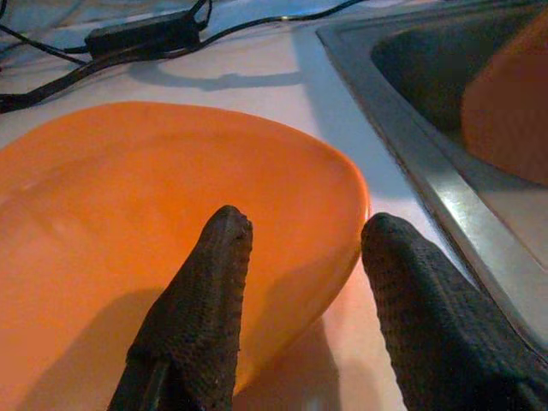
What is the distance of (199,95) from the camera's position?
29.0 centimetres

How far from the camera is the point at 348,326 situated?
109 millimetres

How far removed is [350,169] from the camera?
13.8cm

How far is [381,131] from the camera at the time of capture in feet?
0.67

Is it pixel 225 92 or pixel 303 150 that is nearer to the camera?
pixel 303 150

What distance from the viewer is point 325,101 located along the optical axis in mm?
249

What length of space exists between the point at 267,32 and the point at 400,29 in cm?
14.9

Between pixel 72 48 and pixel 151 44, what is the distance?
0.11 metres

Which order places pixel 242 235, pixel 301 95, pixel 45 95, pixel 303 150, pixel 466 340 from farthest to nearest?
pixel 45 95 → pixel 301 95 → pixel 303 150 → pixel 242 235 → pixel 466 340

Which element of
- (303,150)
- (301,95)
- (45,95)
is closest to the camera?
(303,150)

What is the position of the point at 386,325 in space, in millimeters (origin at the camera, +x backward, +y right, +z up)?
(-83, 27, -27)

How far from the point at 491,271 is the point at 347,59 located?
251mm

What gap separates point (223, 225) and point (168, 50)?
0.37 metres

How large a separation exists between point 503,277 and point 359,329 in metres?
0.05

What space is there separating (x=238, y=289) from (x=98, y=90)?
329 mm

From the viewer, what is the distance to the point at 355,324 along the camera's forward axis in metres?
0.11

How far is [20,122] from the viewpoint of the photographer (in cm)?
29.7

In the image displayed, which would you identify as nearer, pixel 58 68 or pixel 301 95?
pixel 301 95

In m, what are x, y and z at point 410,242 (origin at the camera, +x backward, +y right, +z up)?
(-0.078, 0.031, -0.007)

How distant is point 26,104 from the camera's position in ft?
1.04

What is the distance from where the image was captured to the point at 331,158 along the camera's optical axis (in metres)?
0.15

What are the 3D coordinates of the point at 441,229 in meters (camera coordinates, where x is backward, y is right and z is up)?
(-0.133, 0.065, -0.007)

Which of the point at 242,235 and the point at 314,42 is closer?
the point at 242,235
